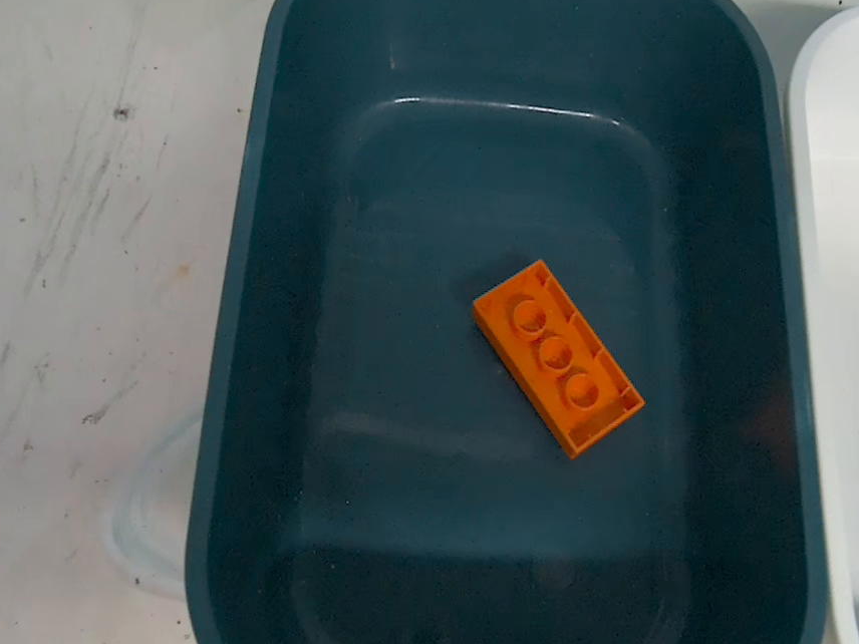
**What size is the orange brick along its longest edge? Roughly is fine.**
roughly 64 mm

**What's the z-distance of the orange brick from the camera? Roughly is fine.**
roughly 246 mm

